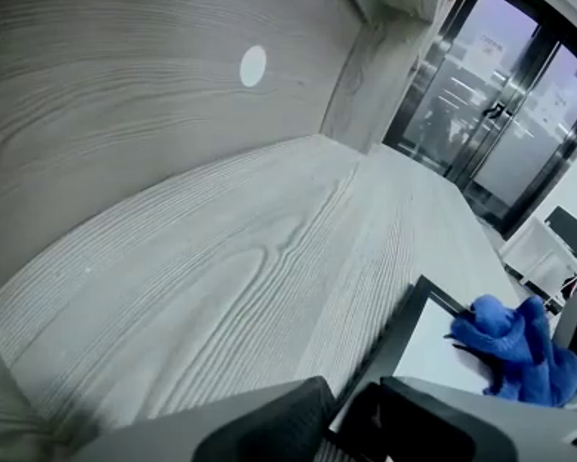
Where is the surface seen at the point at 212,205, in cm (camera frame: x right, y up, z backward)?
(-6.7, 2.4, -20.6)

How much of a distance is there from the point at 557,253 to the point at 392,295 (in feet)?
10.06

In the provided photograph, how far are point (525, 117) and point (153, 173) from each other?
9.193ft

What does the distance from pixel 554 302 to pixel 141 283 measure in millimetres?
3593

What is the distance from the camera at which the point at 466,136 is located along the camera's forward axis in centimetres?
173.3

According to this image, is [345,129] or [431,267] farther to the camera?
[345,129]

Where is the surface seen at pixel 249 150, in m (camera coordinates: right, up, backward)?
(-0.059, 0.117, -0.336)

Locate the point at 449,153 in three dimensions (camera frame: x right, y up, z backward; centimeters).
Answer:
(155.4, 87.2, -188.8)

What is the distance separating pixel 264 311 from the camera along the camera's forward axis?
0.13 meters

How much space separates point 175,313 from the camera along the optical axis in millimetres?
117

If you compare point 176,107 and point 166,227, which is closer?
point 166,227

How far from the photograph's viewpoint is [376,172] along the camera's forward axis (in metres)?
0.42

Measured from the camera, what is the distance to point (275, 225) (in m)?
0.20

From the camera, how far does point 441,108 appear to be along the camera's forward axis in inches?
69.15

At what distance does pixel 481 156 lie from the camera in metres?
1.72

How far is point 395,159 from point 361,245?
523 mm

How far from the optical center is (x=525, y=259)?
1600mm

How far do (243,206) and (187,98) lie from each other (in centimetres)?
11.7

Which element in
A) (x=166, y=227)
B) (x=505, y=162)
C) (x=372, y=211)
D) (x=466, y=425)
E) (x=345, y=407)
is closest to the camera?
(x=466, y=425)

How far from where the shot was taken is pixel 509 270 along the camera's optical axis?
1.75m

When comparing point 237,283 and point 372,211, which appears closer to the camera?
point 237,283

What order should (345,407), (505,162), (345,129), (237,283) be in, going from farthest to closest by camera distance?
1. (505,162)
2. (345,129)
3. (237,283)
4. (345,407)

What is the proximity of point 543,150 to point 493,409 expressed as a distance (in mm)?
2898
